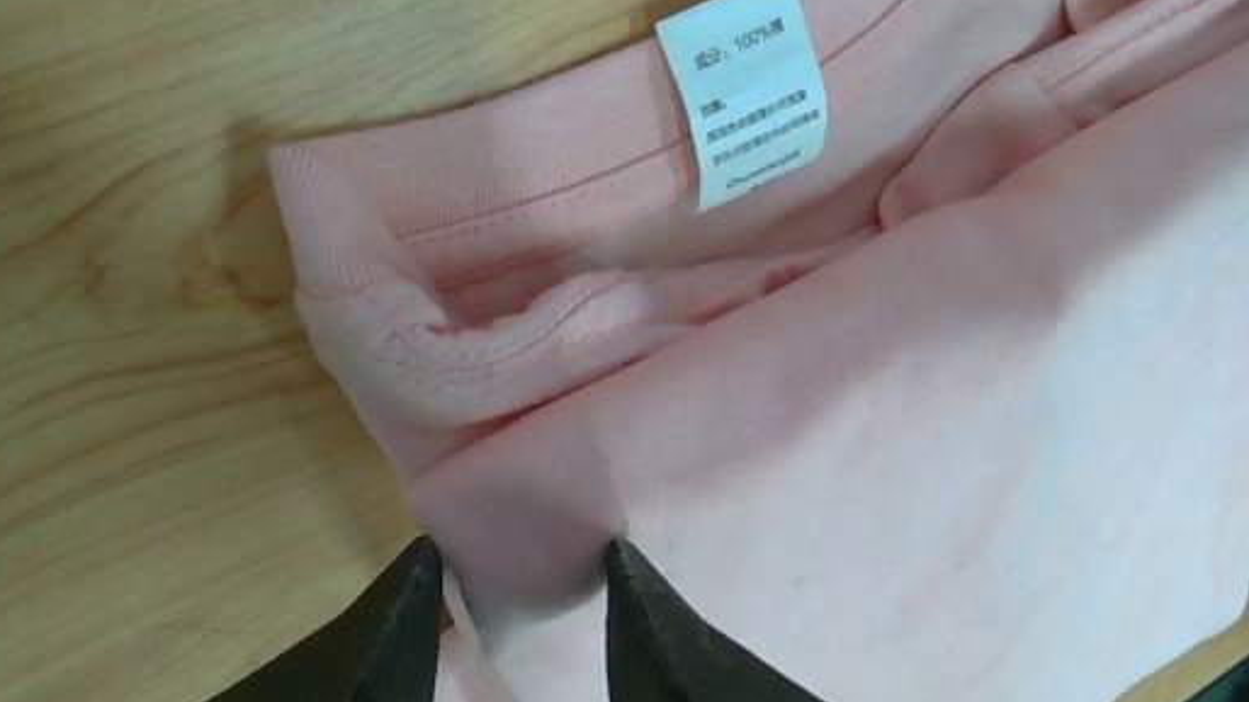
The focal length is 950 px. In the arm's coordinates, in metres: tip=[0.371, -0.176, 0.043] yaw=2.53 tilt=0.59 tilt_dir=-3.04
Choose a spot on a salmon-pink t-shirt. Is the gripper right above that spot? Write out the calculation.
Salmon-pink t-shirt: at (902, 465)
Where the gripper would land: (522, 576)
Offset right in the image ≈ 0.073 m
Offset up in the image ≈ 0.005 m
Image right, in the arm's axes = (cos(yaw), sin(yaw)) = (cos(2.53), sin(2.53)) = (-0.819, 0.574)
Image up, in the arm's axes = (-sin(yaw), cos(yaw)) = (-0.574, -0.819)
Move = offset right × image right + offset up × image up = 0.073 × (-0.819, 0.574) + 0.005 × (-0.574, -0.819) = (-0.063, 0.038) m
New position = tip + move = (0.371, -0.176) + (-0.063, 0.038) = (0.308, -0.138) m
Length of the move = √((-0.063)² + 0.038²) = 0.074 m
Lined up (within 0.02 m)? 0.074 ≥ 0.02, so no
